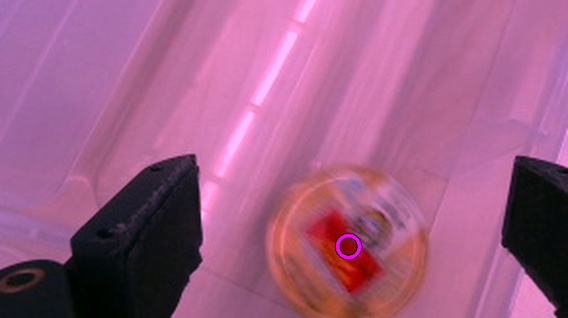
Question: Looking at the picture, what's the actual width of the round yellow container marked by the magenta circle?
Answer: 2.8 inches

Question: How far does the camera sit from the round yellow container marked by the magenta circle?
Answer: 7.4 inches

